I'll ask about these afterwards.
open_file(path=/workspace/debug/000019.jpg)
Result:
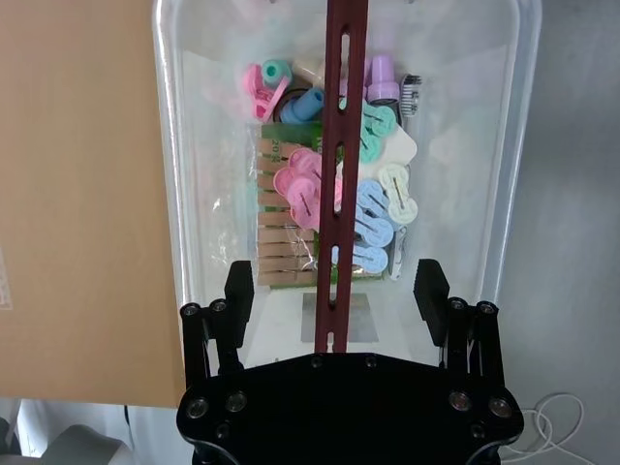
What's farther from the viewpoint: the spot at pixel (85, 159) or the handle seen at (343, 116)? Looks like the spot at pixel (85, 159).
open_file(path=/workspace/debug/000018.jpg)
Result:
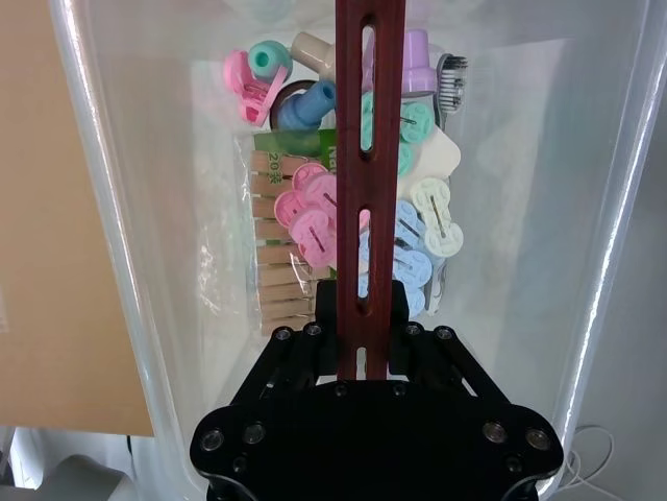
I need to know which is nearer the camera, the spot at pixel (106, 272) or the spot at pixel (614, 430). The spot at pixel (106, 272) sits closer.
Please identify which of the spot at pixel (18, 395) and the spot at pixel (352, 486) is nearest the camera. Pretty sure it's the spot at pixel (352, 486).
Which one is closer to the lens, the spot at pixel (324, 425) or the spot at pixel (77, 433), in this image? The spot at pixel (324, 425) is closest.
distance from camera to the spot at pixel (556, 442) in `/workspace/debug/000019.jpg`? 115.4 cm from the camera.
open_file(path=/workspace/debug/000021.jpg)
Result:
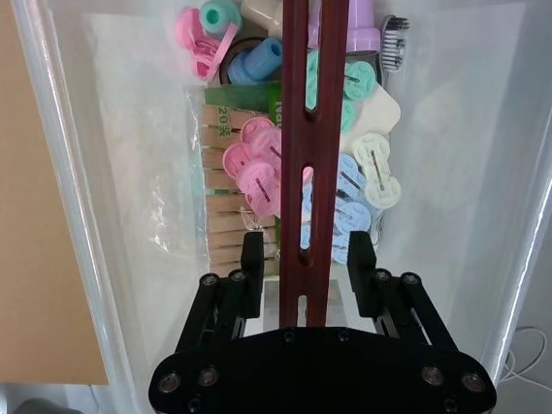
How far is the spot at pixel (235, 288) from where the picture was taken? The depth is 15.0 cm.
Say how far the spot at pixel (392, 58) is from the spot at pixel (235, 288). About 19.0 cm, straight-line.
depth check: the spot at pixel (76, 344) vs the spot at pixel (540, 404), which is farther Looks like the spot at pixel (540, 404).
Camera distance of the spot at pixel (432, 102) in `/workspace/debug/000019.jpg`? That's 32.4 cm.
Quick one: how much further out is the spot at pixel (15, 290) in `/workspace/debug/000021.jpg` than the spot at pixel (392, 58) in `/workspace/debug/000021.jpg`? About 15.9 cm further away.
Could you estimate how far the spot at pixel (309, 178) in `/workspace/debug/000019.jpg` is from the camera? Depth: 31.0 cm.
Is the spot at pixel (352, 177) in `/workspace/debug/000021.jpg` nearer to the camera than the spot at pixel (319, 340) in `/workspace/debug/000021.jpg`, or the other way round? It's the spot at pixel (319, 340) in `/workspace/debug/000021.jpg`.
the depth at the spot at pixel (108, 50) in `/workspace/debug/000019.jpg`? About 37.6 cm from the camera.
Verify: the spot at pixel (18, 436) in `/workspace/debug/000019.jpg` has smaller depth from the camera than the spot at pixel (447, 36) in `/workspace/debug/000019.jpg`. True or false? False.
